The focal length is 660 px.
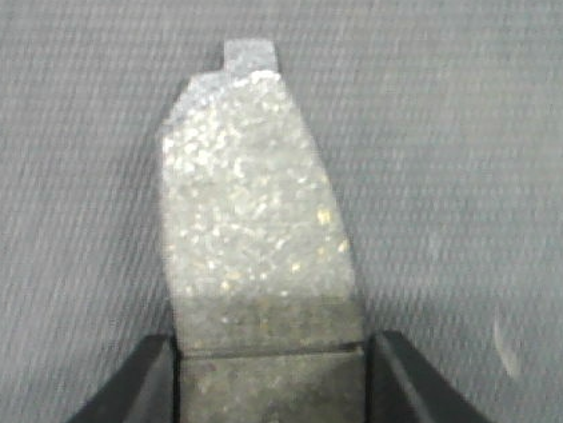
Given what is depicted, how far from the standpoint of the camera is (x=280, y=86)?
0.115 metres

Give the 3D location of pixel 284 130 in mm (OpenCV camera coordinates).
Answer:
(1, -14, 114)

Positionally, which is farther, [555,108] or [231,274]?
[555,108]

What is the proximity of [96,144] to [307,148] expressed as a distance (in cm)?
4.3

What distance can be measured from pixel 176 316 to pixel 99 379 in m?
0.030

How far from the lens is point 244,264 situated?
0.362 ft

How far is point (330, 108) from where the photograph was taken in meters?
0.130

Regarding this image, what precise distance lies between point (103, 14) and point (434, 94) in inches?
2.63

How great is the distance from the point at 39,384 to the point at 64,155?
1.79 inches

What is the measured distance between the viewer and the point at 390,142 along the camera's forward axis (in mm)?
131

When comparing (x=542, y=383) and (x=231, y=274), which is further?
(x=542, y=383)

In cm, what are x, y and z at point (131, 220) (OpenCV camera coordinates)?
(-2.9, 0.2, 12.8)

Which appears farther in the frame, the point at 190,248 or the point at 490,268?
the point at 490,268

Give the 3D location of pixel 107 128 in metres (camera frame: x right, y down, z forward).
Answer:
(-0.034, -0.016, 0.129)

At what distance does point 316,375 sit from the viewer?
0.111 m

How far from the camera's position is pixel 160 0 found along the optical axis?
0.130m

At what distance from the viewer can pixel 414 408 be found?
0.091 metres

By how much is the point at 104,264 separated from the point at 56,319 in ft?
0.048

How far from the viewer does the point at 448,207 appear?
0.430 feet

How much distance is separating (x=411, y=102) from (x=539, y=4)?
0.031m

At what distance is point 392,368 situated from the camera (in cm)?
10.3
